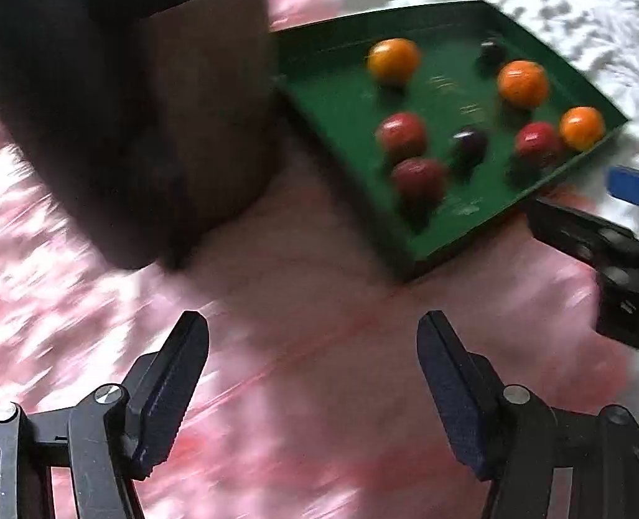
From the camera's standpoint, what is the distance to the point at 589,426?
0.220 ft

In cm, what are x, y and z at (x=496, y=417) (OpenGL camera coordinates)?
(3.9, -3.6, -7.4)

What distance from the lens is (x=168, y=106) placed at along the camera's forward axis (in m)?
0.14

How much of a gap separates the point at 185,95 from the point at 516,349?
0.20 metres

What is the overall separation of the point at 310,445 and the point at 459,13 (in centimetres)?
42.9

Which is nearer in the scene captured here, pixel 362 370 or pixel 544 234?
pixel 544 234

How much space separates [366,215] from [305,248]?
0.126 feet

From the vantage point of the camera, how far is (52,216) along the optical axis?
20.7 centimetres

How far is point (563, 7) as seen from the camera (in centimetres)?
39.3

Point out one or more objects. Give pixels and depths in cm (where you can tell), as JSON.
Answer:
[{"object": "green tray", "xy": [326, 97], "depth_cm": 27.6}, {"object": "tall dark metal bin", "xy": [108, 47]}, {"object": "pink plastic sheet", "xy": [307, 452], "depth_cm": 14.9}]

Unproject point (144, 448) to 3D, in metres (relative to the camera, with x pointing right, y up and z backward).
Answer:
(-0.036, -0.041, -0.067)

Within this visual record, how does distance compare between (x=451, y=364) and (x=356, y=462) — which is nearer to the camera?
(x=451, y=364)

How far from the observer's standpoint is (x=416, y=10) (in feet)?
1.03

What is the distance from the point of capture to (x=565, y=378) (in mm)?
160

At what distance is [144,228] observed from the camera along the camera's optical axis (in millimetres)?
122

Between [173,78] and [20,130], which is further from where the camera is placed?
[173,78]

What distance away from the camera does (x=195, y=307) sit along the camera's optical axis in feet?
0.62

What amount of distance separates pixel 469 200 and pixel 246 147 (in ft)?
0.48
